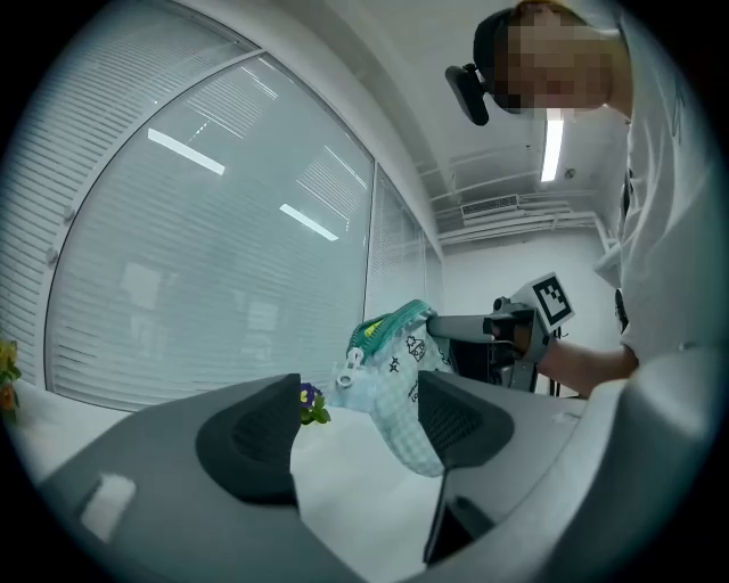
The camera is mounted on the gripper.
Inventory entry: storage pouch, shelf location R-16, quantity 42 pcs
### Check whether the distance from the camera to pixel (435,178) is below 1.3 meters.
no

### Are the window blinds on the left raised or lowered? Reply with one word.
Lowered

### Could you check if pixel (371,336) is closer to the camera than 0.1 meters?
no

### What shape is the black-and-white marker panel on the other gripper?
The marker panel is square.

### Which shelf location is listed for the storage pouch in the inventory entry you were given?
The listed shelf location is R-16.

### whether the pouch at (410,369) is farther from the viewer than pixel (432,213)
no

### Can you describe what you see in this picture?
A person with a blurred face and a head-mounted device is using a gripper beside a white surface, with a zippered, checked pouch and some flowers in view near large glass panels with blinds.

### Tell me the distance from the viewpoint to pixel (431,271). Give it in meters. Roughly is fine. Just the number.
2.1

